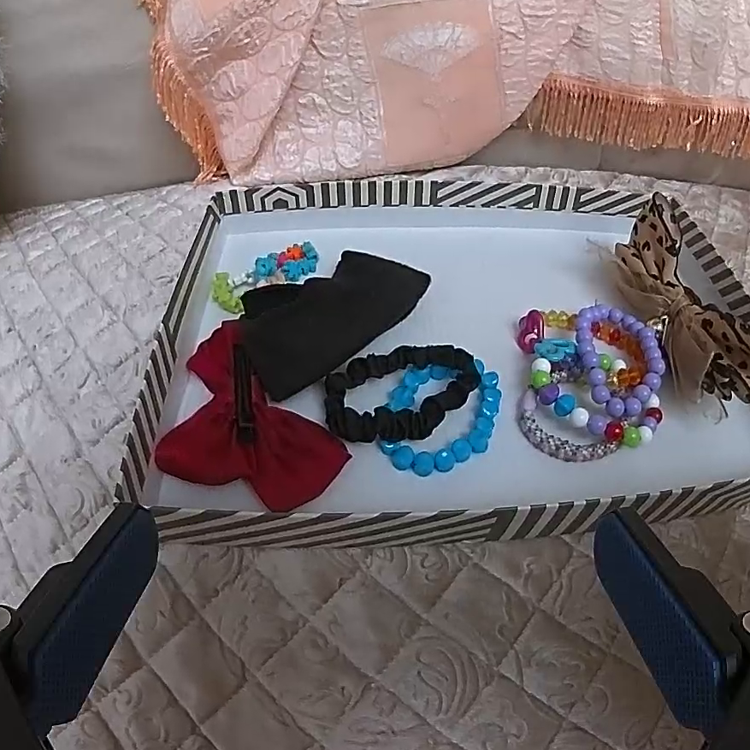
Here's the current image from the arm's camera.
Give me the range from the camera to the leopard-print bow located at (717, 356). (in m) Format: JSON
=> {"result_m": 0.222}
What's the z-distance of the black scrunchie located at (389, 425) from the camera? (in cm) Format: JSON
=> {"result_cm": 23.2}
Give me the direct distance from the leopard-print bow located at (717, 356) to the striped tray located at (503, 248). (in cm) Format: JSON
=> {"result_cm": 15.7}
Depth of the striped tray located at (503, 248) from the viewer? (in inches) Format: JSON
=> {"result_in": 13.0}
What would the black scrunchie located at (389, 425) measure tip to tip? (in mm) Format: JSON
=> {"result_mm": 69}
